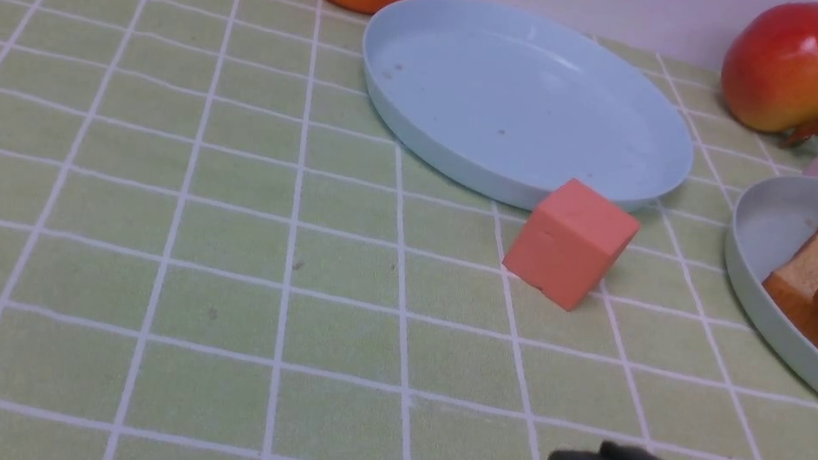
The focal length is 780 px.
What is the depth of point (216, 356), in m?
0.282
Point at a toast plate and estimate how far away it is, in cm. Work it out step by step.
Location: (520, 108)
Edges: (364, 36), (681, 183)
Size in pixels = √((681 - 364)² + (183 - 36)²) = 349 px
Physical size ≈ 19.2 cm
Depth = focal length × physical size / size in pixels = 780 × 19.2 / 349 = 42.9 cm
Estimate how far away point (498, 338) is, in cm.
33.0
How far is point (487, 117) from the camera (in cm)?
45.4
